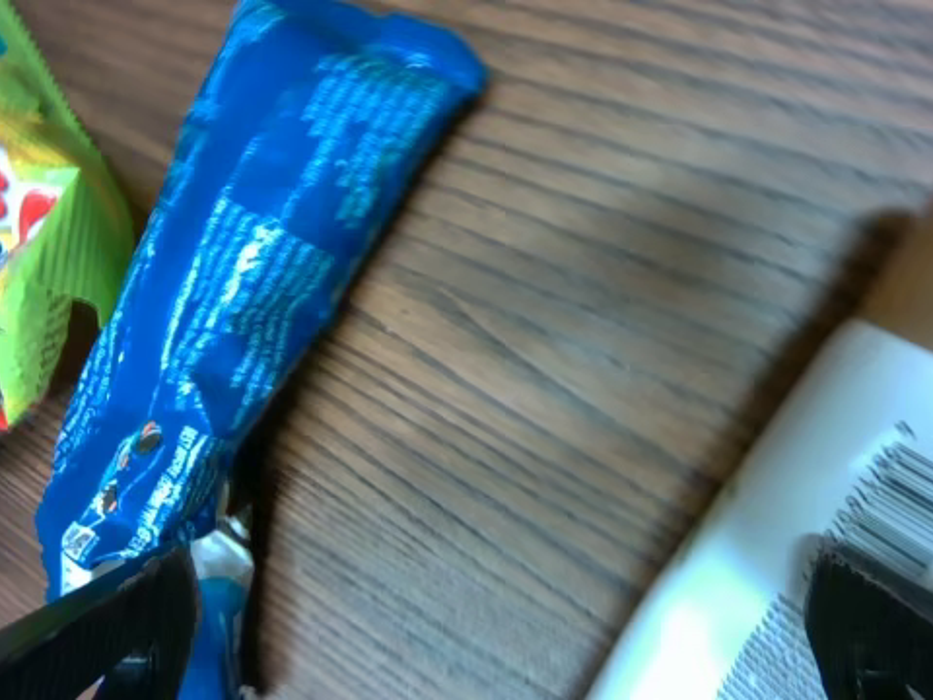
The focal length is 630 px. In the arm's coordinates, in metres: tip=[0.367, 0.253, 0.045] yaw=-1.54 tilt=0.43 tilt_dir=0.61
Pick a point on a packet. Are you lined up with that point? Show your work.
Packet: pixel (6, 216)
Going straight down, the gripper lands at: (555, 481)
Gap right in the picture ≈ -0.128 m
Gap up in the picture ≈ 0.061 m
Picture right, in the arm's axes = (cos(yaw), sin(yaw)) = (cos(-1.54), sin(-1.54)) = (0.031, -1.000)
Picture up, in the arm's axes = (-sin(yaw), cos(yaw)) = (1.000, 0.031)
Move = gap right × picture right + gap up × picture up = -0.128 × (0.031, -1.000) + 0.061 × (1.000, 0.031) = (0.057, 0.130) m
Target = tip + move = (0.367, 0.253) + (0.057, 0.130) = (0.424, 0.383) m
Distance to move = √(0.057² + 0.130²) = 0.142 m
Lined up (within 0.02 m)? 0.142 ≥ 0.02, so no
